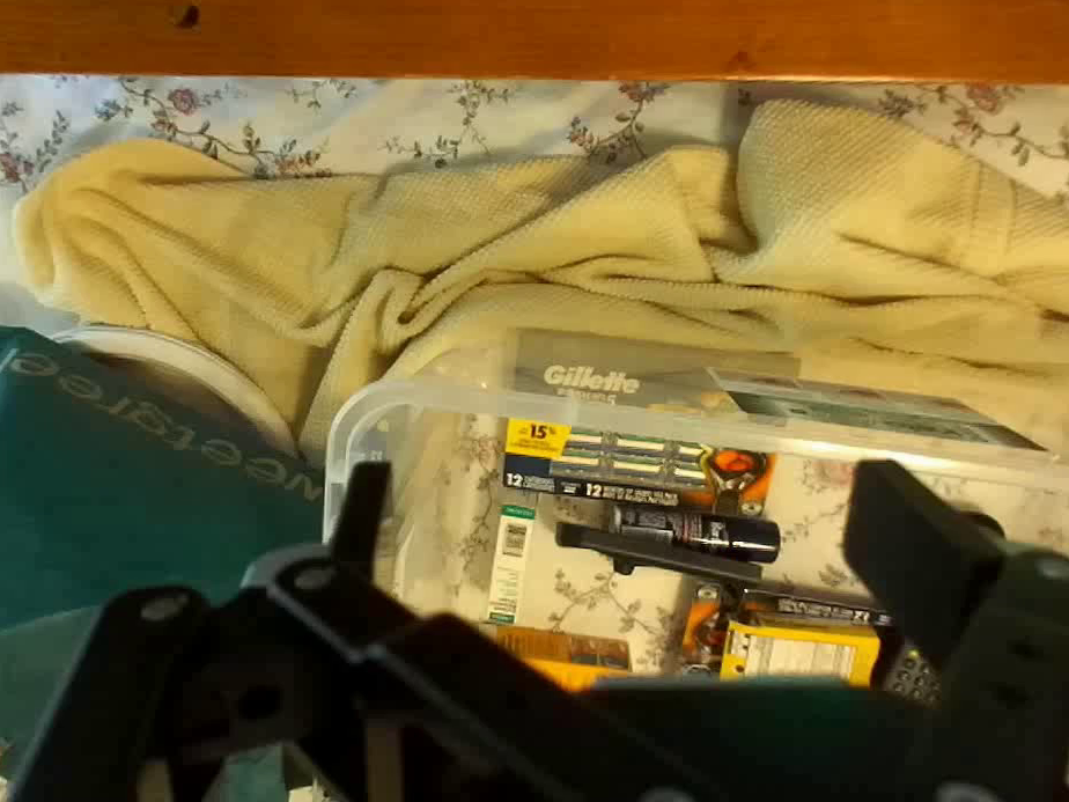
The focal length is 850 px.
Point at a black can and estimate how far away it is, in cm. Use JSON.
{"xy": [735, 537], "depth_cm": 65.2}
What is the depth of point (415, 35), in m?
0.51
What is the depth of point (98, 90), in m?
0.61
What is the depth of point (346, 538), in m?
0.13
